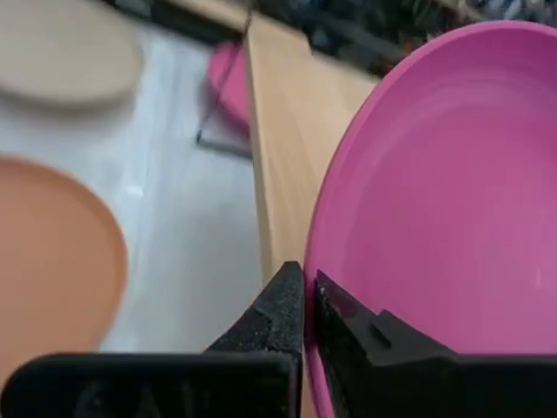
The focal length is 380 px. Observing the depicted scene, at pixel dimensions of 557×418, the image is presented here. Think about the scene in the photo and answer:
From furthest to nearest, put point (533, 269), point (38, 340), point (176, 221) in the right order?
point (176, 221)
point (38, 340)
point (533, 269)

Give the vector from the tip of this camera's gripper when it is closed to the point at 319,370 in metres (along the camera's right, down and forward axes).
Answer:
(0.004, 0.021, -0.017)

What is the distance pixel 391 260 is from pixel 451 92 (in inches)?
2.79

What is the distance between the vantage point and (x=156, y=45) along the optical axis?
49.6 centimetres

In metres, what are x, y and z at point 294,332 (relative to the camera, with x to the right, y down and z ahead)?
(0.003, 0.022, 0.065)

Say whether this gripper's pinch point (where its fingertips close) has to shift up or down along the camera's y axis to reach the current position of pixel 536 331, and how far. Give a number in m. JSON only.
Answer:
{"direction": "down", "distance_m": 0.032}

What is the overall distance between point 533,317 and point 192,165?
327 millimetres

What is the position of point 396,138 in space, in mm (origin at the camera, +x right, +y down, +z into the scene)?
(44, -26, 142)

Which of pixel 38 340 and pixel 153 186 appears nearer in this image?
pixel 38 340

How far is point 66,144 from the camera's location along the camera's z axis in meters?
0.341

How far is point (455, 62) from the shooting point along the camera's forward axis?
0.143 metres

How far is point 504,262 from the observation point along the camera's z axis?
0.159 metres

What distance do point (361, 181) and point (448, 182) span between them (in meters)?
0.041

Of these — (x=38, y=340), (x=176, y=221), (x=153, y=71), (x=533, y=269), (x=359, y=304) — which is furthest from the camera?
(x=153, y=71)

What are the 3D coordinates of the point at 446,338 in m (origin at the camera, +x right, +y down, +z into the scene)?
(0.064, 0.050, 0.145)

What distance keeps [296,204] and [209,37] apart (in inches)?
17.03

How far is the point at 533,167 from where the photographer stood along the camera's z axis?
0.543 feet

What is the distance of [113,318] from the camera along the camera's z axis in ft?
0.874

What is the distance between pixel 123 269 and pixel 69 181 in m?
0.088

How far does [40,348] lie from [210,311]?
0.412 feet

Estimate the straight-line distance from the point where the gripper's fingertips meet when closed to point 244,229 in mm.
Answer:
278

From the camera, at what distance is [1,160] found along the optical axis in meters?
0.281

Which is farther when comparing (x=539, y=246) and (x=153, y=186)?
(x=153, y=186)

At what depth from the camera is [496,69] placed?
153mm

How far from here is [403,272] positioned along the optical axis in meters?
0.141

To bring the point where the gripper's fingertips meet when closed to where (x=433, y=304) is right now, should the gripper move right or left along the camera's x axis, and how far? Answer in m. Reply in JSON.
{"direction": "right", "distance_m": 0.053}

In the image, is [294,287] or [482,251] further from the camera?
[482,251]
